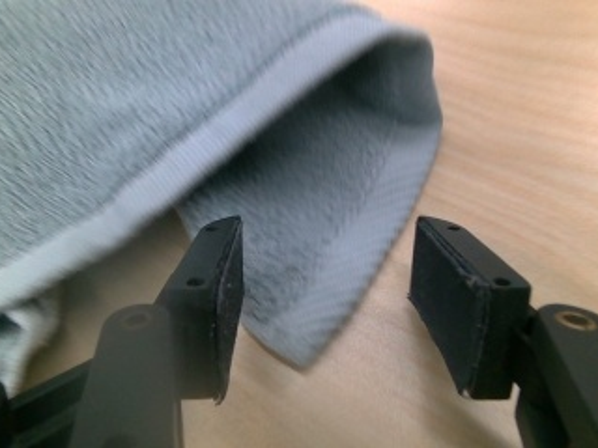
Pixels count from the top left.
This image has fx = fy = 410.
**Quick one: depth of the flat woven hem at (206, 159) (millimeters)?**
It's roughly 122 millimeters from the lens.

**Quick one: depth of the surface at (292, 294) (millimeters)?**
It's roughly 108 millimeters from the lens.

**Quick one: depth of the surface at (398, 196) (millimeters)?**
It's roughly 118 millimeters from the lens.

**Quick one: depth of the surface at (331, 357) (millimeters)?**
It's roughly 112 millimeters from the lens.

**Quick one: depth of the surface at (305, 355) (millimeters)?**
It's roughly 110 millimeters from the lens.

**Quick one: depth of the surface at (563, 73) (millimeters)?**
It's roughly 153 millimeters from the lens.

